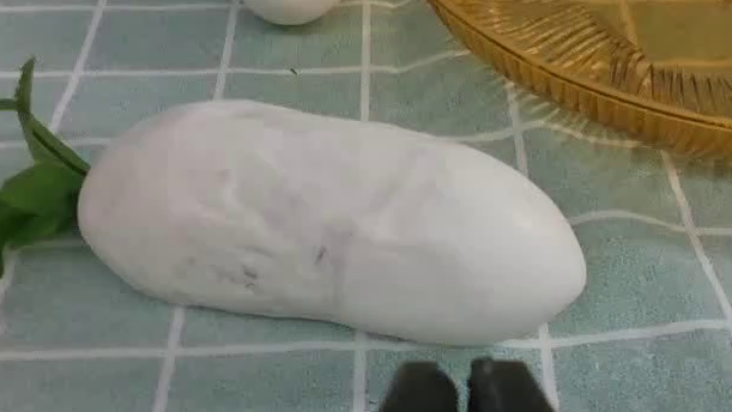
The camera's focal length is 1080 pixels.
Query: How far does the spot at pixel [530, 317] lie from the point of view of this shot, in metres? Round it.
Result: The z-distance from the camera to the spot at pixel [530, 317] is 0.26 metres.
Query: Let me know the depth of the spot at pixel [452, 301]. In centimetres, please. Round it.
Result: The spot at pixel [452, 301] appears at a camera distance of 25 centimetres.
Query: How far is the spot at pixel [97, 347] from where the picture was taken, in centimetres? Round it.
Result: From where the picture was taken, the spot at pixel [97, 347] is about 28 centimetres away.
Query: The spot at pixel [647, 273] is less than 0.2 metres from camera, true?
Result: nope
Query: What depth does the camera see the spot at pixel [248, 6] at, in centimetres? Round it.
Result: The spot at pixel [248, 6] has a depth from the camera of 37 centimetres.
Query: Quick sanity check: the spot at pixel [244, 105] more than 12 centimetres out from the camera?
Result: yep
